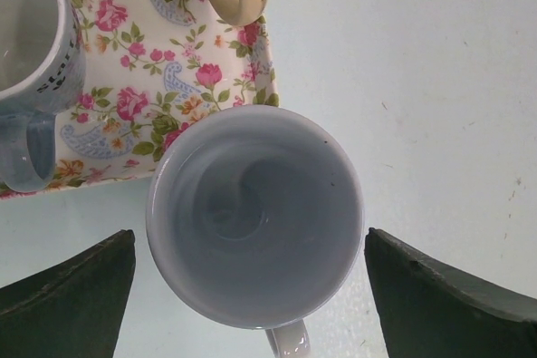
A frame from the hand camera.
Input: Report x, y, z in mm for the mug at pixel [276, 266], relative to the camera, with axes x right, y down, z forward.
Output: (10, 35, 178)
